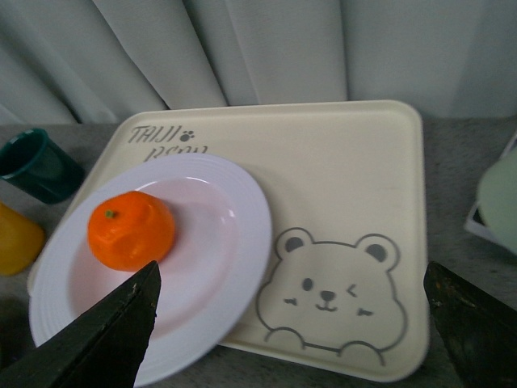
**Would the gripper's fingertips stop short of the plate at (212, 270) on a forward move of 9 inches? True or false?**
False

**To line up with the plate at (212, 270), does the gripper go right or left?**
Left

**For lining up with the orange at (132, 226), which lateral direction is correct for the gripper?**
Left

